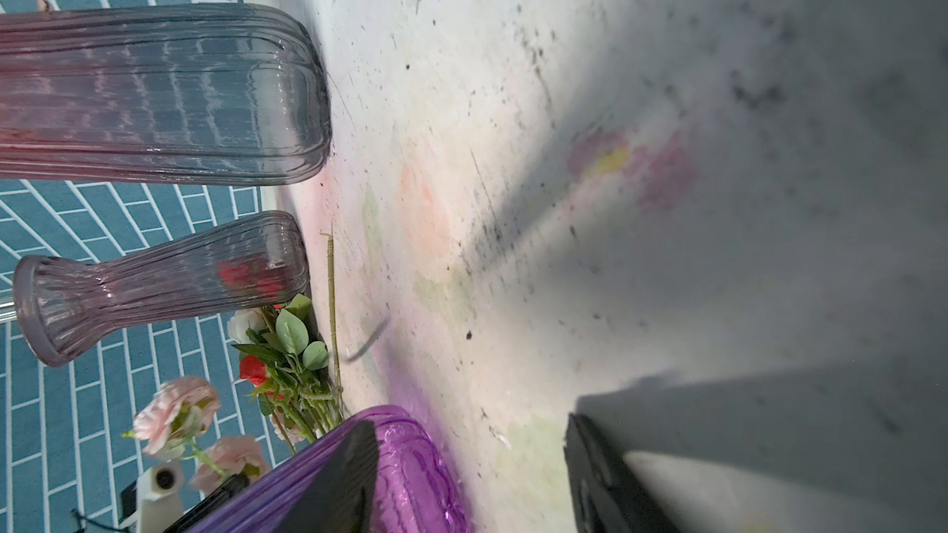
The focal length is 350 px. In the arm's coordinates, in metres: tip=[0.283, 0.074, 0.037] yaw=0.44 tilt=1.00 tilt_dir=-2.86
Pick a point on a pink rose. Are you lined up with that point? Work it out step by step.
Pink rose: pixel (179, 412)
Where the gripper would land, going straight down: (538, 391)
Error right in the image ≈ -0.367 m
Error up in the image ≈ -0.218 m
Image right, in the arm's axes = (cos(yaw), sin(yaw)) = (cos(0.44), sin(0.44)) = (0.905, 0.426)
Image up, in the arm's axes = (-sin(yaw), cos(yaw)) = (-0.426, 0.905)
Move = error right * image right + error up * image up = -0.367 * (0.905, 0.426) + (-0.218) * (-0.426, 0.905) = (-0.239, -0.354) m
Goal = tip + move = (0.283, 0.074) + (-0.239, -0.354) = (0.044, -0.280) m
Distance to move = sqrt((-0.239)^2 + (-0.354)^2) = 0.427 m
Lined up (within 0.02 m)? 0.427 >= 0.02, so no
